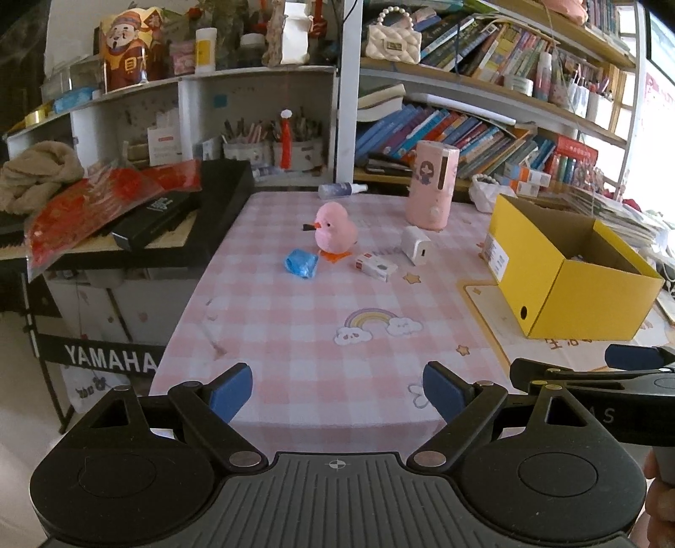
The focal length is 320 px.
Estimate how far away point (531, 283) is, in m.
0.345
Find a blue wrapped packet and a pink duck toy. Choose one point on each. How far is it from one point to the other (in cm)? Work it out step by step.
Blue wrapped packet: at (301, 261), depth ~ 41.8 cm
Pink duck toy: at (336, 230), depth ~ 42.7 cm
Difference in the image plane ~ 6.4 cm
Depth difference = 42.7 - 41.8 = 0.9 cm
Straight-line distance = sqrt(difference in the image plane**2 + depth difference**2) = sqrt(6.4**2 + 0.9**2) = 6.5 cm
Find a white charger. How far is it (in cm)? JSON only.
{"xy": [416, 245], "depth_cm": 45.1}
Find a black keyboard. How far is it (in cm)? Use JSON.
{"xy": [218, 204], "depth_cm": 54.5}
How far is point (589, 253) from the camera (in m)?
0.462
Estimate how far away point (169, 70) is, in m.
0.599
